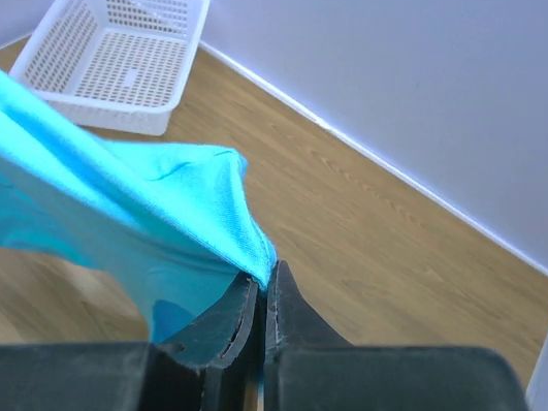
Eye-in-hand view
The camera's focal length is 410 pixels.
Report the depth value at the spot at pixel x=14, y=73.
Answer: 67.0 centimeters
What depth would a depth sensor at the camera report for the spot at pixel x=511, y=288?
Answer: 65.9 centimeters
distance from the spot at pixel x=203, y=155 to the spot at pixel x=196, y=255?
Answer: 4.2 centimeters
Which of the two, the spot at pixel x=184, y=257 or the spot at pixel x=342, y=7, is further from the camera?
Answer: the spot at pixel x=342, y=7
